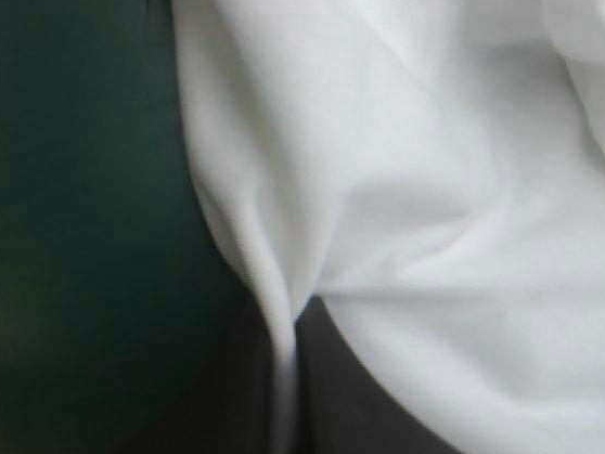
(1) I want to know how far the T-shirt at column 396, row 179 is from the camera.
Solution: 11.9 centimetres.
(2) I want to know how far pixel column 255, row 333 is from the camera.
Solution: 9.9 centimetres.
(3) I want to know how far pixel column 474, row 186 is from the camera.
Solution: 12.8 centimetres.
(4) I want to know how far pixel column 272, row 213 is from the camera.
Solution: 11.5 centimetres.
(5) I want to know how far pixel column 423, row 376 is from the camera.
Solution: 12.9 centimetres.
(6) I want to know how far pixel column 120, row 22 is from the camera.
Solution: 11.2 centimetres.
